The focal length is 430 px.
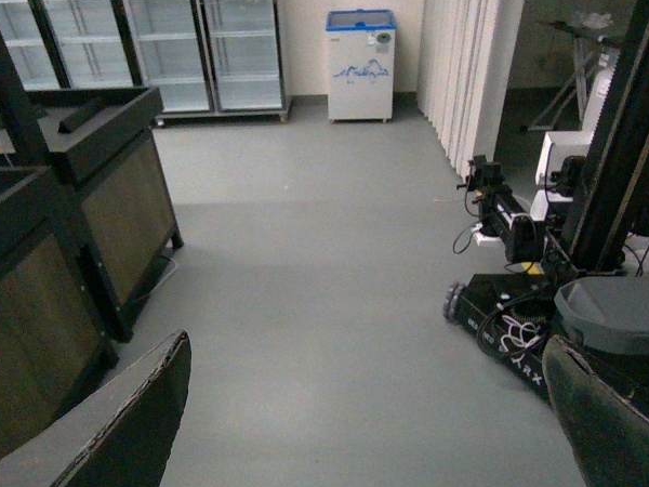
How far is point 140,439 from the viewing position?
78 mm

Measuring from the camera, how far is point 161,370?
84 mm

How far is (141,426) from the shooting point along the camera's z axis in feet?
0.257

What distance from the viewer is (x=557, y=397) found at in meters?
0.093

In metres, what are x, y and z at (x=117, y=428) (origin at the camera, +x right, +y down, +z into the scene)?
(-0.034, 0.031, 0.071)

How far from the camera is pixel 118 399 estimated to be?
75 mm

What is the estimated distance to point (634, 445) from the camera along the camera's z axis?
0.237ft

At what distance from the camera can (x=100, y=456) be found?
6.7 centimetres

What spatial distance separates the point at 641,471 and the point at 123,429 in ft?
0.291

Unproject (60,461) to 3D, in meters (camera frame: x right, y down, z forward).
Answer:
(-0.039, 0.032, 0.062)

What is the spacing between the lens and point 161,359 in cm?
8.6

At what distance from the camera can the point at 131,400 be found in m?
0.075

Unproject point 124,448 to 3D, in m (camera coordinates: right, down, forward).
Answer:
(-0.035, 0.036, 0.074)
